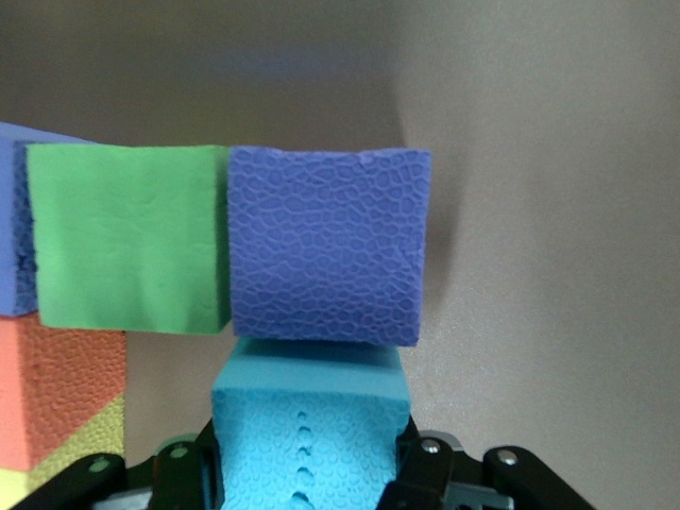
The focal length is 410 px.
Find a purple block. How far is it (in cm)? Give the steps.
Position in the image: (328, 243)
Edges: (229, 245), (424, 247)
Apparent span = √((424 - 229)² + (247 - 245)²) = 195 px
Physical span ≈ 5.7 cm
Depth = focal length × physical span / apparent span = 410 × 5.7 / 195 = 12.0 cm
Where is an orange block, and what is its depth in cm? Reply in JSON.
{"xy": [54, 388], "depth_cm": 15.4}
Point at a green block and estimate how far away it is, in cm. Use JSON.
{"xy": [128, 239], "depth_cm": 12.4}
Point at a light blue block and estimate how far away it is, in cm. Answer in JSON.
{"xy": [308, 430], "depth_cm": 12.1}
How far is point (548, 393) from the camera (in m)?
0.191
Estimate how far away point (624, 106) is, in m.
0.165
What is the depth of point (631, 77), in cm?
16.3
